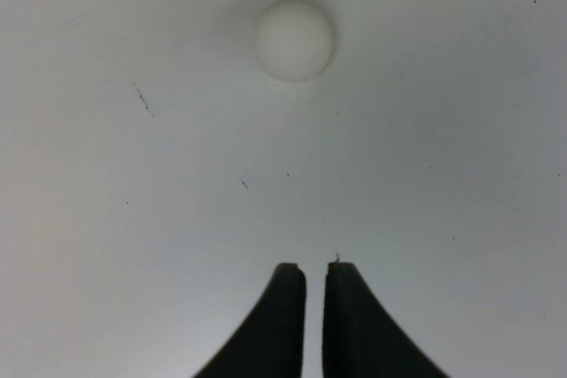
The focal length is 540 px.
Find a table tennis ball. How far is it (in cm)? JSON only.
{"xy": [294, 33], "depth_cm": 28.5}
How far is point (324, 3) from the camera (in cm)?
29.7
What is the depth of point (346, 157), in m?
0.285
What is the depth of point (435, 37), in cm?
29.5
